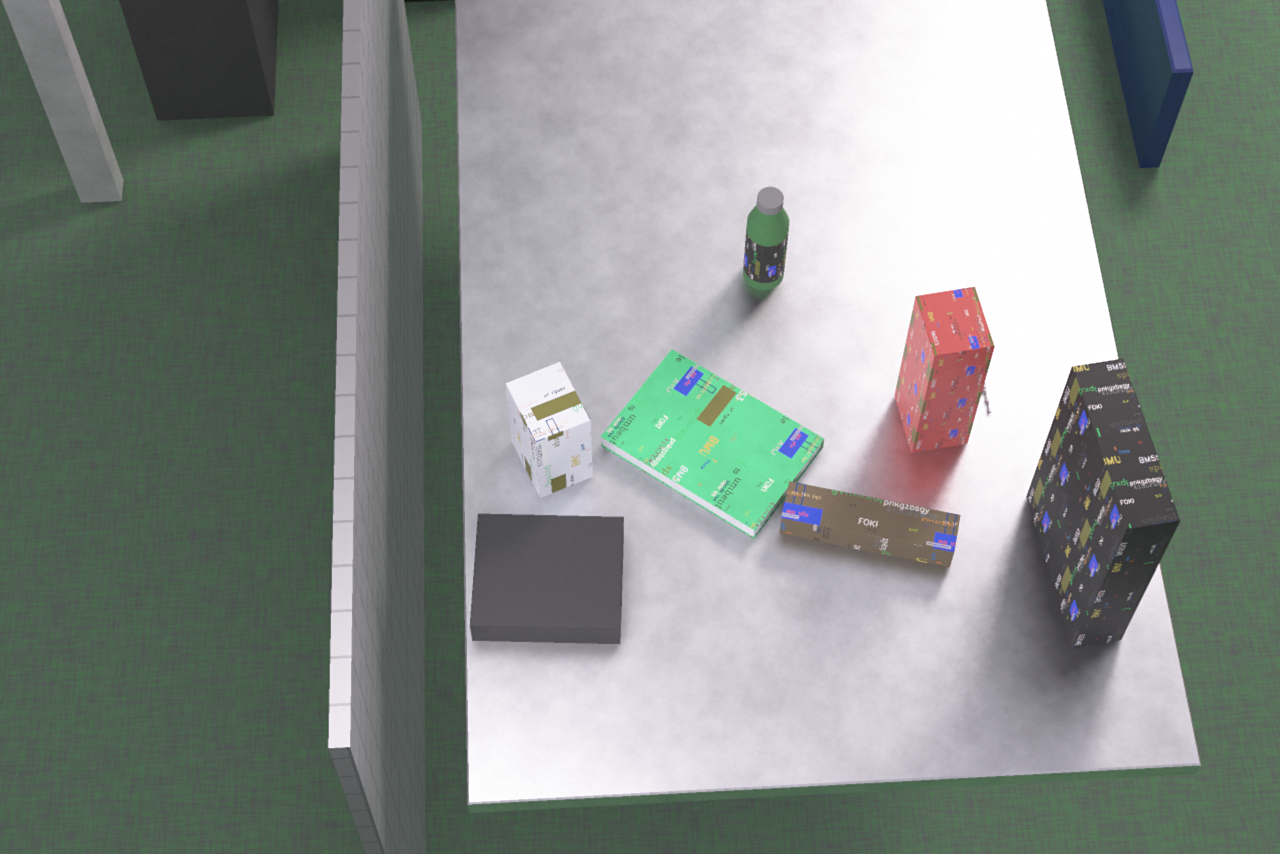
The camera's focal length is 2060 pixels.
> Figure out whether the point at (x=31, y=431) or the bottle @ (x=766, y=241) is nearer the camera.
bottle @ (x=766, y=241)
> What's the distance between the point at (x=1172, y=604) and the bottle @ (x=766, y=241) in metres?
0.94
> distance from camera to the box @ (x=943, y=368) in metres?
2.16
> How much is the distance from the box @ (x=943, y=368) to the point at (x=570, y=592) in metres?
0.46
> Verify: the point at (x=1172, y=604) has smaller depth from the camera than the point at (x=570, y=592).
No
